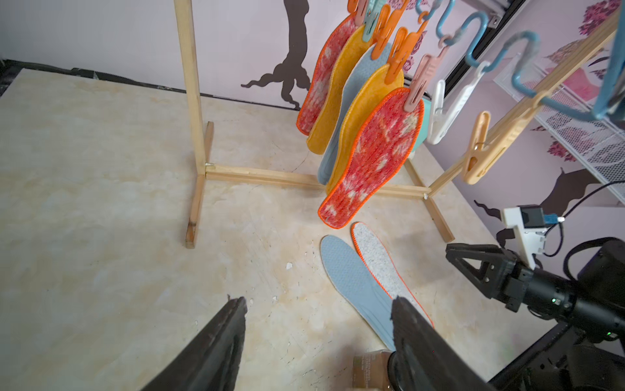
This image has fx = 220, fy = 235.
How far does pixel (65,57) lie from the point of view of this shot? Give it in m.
0.451m

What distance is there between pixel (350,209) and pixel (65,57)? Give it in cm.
64.8cm

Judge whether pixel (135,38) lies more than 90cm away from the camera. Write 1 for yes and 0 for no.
0

